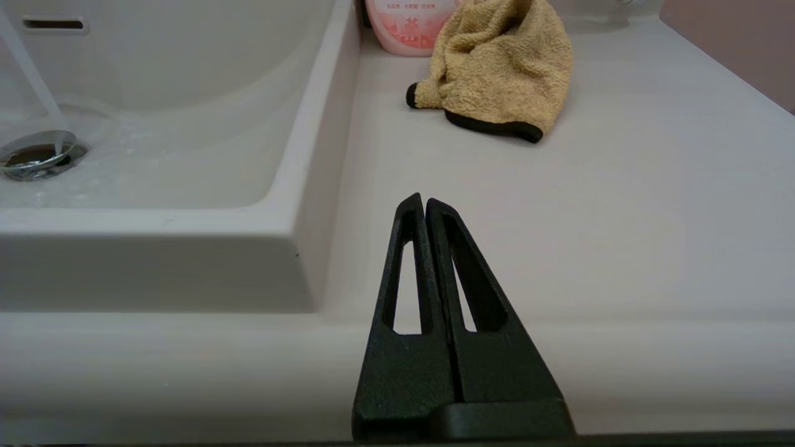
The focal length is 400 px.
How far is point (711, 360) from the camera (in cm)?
18.0
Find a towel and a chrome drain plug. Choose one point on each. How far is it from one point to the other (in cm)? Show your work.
Towel: at (498, 79), depth ≈ 31.9 cm
Chrome drain plug: at (31, 160), depth ≈ 37.0 cm
Gap in the image plane ≈ 42.5 cm
Depth gap = 37.0 - 31.9 = 5.1 cm
Total distance = √(gap in the image plane² + depth gap²) = √(42.5² + 5.1²) = 42.8 cm
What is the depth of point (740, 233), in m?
0.24
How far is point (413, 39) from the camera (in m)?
0.40
